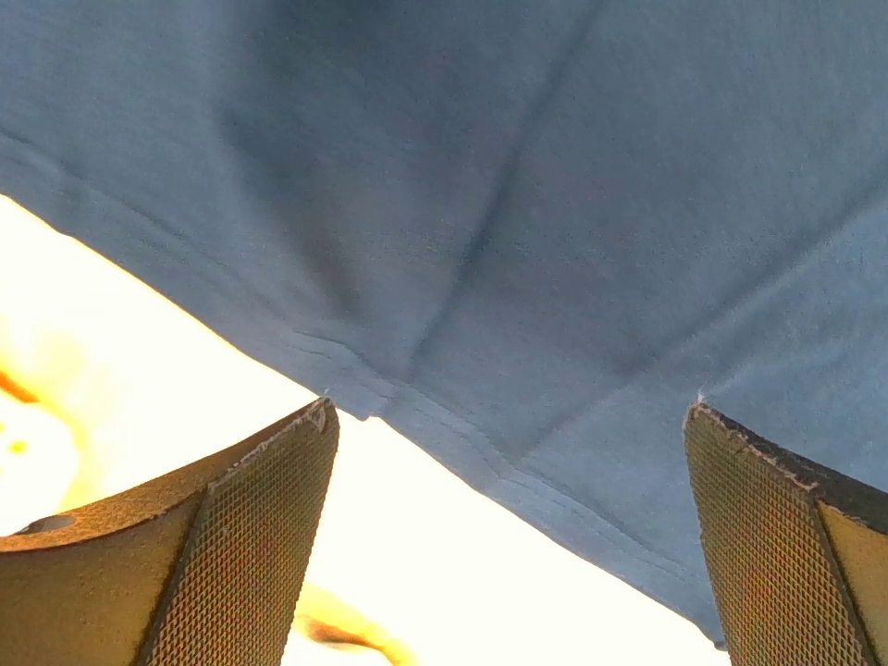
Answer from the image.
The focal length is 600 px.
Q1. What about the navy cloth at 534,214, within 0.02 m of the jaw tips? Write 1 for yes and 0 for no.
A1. 0

